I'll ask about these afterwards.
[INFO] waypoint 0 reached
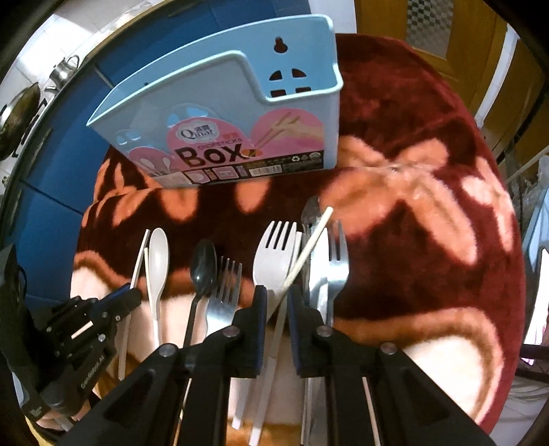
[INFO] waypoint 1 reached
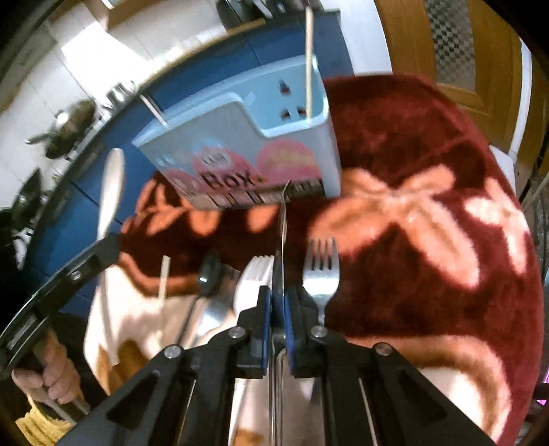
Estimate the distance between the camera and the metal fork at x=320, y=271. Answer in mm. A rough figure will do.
141
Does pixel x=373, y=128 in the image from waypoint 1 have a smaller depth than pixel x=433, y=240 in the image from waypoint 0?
No.
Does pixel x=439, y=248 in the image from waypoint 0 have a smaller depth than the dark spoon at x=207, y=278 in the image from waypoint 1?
Yes.
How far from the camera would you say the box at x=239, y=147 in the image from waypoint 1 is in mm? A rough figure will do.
153
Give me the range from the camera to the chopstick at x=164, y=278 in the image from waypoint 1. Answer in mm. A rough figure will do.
212
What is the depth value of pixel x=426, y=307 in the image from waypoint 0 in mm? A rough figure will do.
111
